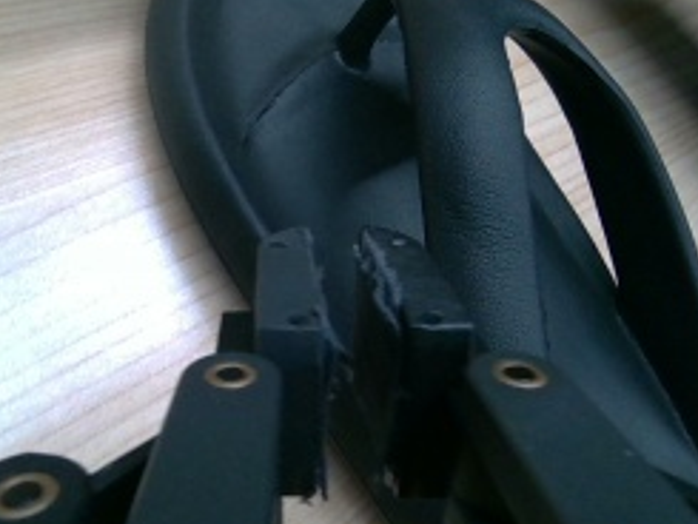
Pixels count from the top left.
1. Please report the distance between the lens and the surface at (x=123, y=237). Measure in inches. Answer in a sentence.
The surface at (x=123, y=237) sits about 6.1 inches away.
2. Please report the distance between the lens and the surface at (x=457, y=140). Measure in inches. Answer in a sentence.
The surface at (x=457, y=140) sits about 5.7 inches away.
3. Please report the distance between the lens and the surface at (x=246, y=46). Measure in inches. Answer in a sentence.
The surface at (x=246, y=46) sits about 6.9 inches away.
